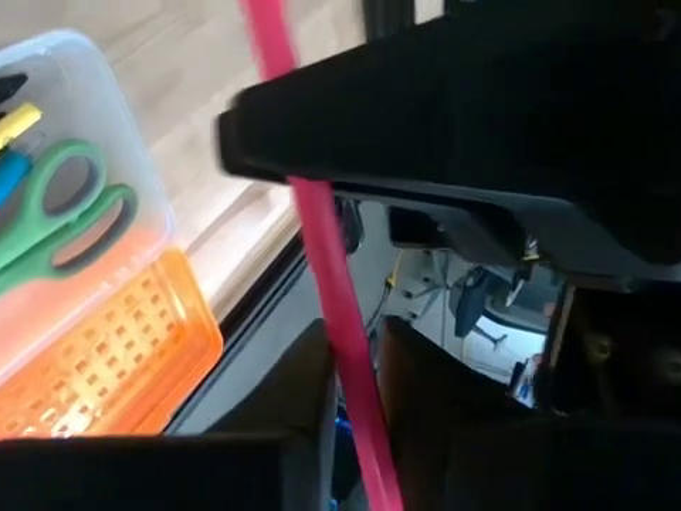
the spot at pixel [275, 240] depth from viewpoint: 45.2 cm
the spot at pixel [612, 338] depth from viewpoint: 13.0 cm
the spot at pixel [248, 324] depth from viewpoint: 43.4 cm
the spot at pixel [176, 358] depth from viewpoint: 36.5 cm
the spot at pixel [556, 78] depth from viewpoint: 7.9 cm
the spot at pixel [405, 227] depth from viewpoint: 18.5 cm
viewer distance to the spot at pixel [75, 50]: 22.5 cm
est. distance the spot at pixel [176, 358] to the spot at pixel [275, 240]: 14.9 cm
